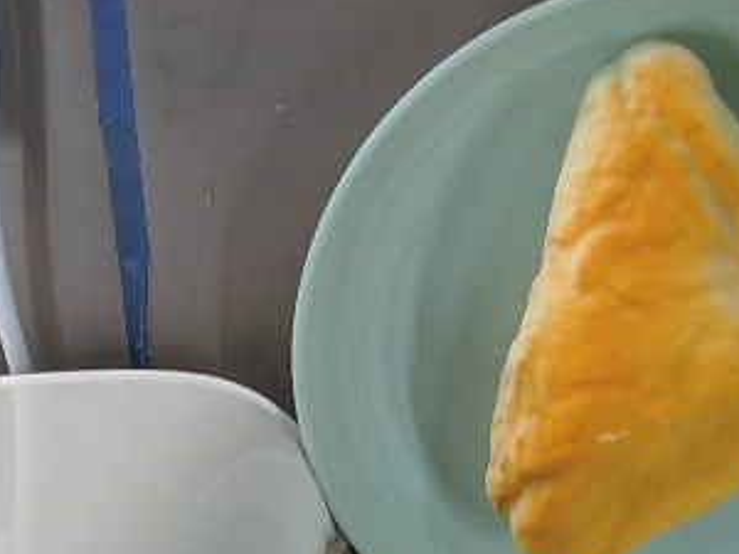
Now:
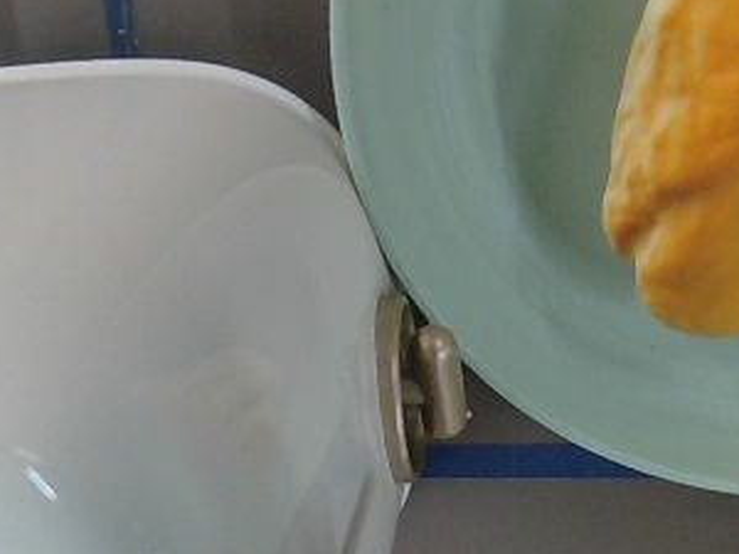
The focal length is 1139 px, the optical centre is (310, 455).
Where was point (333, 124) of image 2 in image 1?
[292, 416]
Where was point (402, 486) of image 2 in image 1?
out of view
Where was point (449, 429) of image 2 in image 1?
out of view
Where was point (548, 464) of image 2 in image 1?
out of view
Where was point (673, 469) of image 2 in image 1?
out of view
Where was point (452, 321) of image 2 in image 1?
out of view
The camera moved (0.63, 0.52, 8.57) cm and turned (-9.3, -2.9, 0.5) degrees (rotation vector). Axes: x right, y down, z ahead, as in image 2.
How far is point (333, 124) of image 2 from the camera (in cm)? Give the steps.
Match in image 1: (292, 416)
Lens distortion: small
Without the rotation = (292, 416) rotated by (9.3, 2.9, -0.5) degrees = (349, 228)
Disparity in y = 228 − 124 = 104 px
Pixels from centre = 228 − 455 = -227 px
Depth = (focal length × move down − pixels from centre × move ahead) ÷ disparity = (1139 × 0.52 − (-227) × 8.57) ÷ 104 = (592.28 − (-1945.39)) ÷ 104 = 2537.67 ÷ 104 = 24.4 cm
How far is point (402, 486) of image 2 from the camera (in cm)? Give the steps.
Match in image 1: out of view, so can't triangulate
Estimated depth ≈ 24.1 cm
